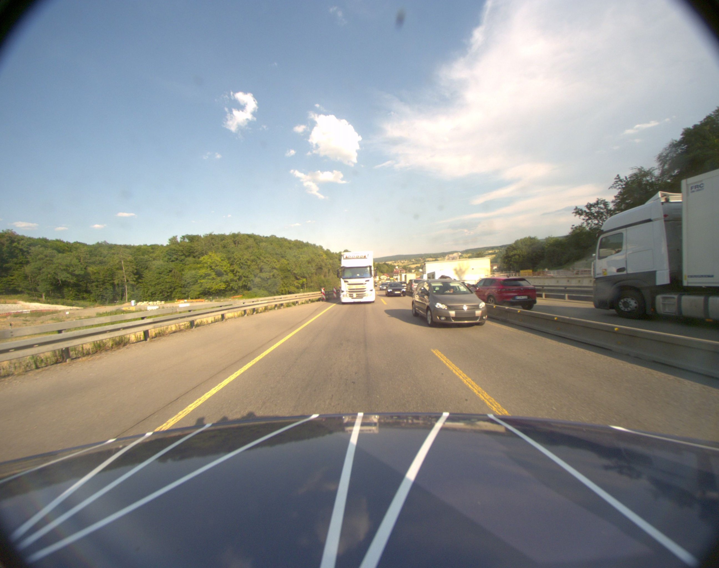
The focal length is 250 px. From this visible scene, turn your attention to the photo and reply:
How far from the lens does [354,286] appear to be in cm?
1769

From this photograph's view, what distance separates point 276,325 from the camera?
10.4 m

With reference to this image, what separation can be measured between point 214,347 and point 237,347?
2.10ft

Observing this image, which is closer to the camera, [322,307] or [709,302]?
[709,302]

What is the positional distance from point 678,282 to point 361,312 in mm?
11529

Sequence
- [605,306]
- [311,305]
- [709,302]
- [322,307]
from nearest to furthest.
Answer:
[709,302] → [605,306] → [322,307] → [311,305]

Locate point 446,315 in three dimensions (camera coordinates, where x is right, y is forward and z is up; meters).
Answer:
(2.85, 8.39, -0.96)

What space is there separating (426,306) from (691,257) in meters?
6.97

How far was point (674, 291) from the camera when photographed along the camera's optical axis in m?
7.74

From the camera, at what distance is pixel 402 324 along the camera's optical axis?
9643 millimetres

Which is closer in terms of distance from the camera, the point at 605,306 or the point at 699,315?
the point at 699,315

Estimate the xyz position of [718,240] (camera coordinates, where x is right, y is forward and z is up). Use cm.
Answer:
(872, 616, 114)

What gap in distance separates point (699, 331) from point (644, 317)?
1.18 meters

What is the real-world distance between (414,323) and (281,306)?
11.6m

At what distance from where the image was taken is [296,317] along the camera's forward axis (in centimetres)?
1248

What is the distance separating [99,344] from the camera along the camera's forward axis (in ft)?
19.2

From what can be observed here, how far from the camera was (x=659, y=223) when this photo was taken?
746 centimetres

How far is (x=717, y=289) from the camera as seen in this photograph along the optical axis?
6.23m

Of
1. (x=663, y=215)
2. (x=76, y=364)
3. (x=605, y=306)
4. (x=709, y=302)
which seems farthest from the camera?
(x=605, y=306)

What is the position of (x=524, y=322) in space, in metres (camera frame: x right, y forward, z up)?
(4.97, 7.69, -1.09)

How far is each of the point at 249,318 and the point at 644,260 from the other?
15549mm

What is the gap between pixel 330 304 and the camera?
66.1 ft

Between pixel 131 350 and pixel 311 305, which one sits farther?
pixel 311 305
